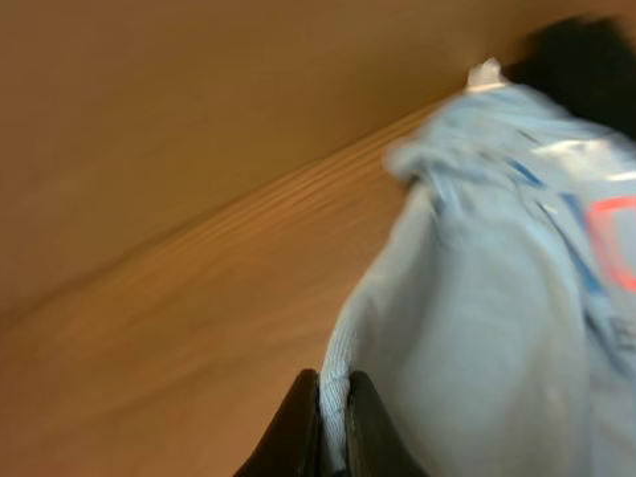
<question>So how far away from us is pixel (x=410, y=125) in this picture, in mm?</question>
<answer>408 millimeters</answer>
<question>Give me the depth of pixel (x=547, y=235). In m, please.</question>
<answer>0.330 meters</answer>
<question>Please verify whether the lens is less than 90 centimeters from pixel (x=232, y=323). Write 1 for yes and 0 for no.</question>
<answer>1</answer>
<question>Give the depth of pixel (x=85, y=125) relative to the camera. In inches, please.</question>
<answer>12.8 inches</answer>
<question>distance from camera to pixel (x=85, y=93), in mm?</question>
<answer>300 millimeters</answer>
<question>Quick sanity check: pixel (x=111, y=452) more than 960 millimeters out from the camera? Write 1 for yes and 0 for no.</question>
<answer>0</answer>
